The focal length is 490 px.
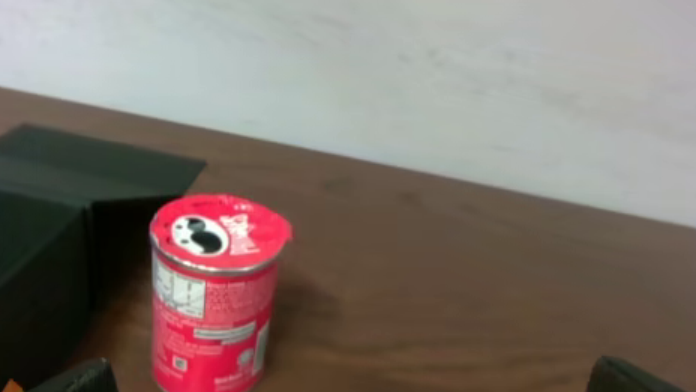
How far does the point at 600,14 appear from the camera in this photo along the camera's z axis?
0.544m

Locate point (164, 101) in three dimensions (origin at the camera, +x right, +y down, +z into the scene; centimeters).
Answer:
(-23.1, -11.9, 61.5)

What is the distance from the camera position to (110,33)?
23.00 inches

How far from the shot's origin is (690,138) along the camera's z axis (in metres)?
0.598

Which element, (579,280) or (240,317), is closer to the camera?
(240,317)

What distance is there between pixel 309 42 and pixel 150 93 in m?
0.212

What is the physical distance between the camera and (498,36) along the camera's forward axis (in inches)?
22.08

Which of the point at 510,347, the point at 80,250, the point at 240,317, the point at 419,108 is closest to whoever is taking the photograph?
the point at 240,317

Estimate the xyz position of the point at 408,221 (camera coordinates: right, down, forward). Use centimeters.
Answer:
(6.3, 2.7, 50.6)

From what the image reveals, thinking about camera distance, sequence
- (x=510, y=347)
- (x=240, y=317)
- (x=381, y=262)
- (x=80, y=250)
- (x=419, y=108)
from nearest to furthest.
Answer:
(x=240, y=317), (x=80, y=250), (x=510, y=347), (x=381, y=262), (x=419, y=108)

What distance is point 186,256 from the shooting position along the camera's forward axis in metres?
0.231

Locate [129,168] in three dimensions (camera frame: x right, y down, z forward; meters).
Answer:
(-0.214, -0.026, 0.476)

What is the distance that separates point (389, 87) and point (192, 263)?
0.417m

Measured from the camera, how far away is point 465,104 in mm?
596

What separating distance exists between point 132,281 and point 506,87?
459 mm

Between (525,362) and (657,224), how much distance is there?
1.324ft

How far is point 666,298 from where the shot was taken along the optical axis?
480mm

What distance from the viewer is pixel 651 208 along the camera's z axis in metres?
0.642

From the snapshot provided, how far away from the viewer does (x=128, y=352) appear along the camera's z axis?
0.954 feet

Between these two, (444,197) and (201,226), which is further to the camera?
(444,197)

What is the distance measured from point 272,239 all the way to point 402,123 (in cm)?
38.6

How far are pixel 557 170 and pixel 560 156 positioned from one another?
1.9 centimetres

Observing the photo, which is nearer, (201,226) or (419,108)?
(201,226)
